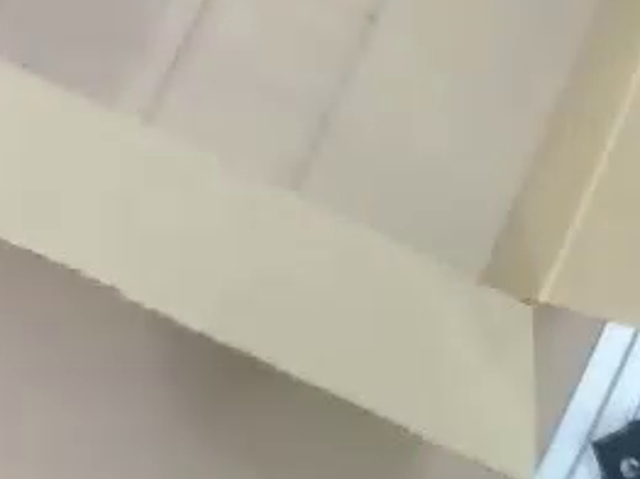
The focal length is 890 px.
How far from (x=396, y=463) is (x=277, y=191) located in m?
0.201

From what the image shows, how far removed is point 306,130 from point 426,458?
0.680ft

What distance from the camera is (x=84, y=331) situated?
1.642 feet

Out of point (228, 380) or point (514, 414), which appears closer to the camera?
point (514, 414)

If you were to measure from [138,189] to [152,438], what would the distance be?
0.200 m

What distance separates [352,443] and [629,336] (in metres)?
0.294

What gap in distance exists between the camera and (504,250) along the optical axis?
0.508 metres

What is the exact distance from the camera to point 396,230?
51.7 cm

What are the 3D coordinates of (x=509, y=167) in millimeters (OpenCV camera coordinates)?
(113, -45, 525)

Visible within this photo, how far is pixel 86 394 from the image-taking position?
1.640 feet

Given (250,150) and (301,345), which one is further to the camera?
(250,150)

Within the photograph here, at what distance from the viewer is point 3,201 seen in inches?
12.29

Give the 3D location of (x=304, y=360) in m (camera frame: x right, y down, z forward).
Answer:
(-0.006, 0.042, 0.309)

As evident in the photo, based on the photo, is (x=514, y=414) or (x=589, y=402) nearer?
(x=514, y=414)

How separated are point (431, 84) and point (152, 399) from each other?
0.248 metres

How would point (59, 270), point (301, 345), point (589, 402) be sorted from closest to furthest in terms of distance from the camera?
point (301, 345)
point (59, 270)
point (589, 402)

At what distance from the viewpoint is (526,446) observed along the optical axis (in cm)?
32.6

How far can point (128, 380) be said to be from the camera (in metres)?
0.502

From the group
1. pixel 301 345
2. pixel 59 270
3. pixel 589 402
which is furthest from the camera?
pixel 589 402

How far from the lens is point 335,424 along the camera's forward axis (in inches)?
20.21

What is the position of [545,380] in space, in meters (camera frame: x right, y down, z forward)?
(0.138, 0.084, 0.523)

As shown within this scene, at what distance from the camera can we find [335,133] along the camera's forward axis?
1.690 ft
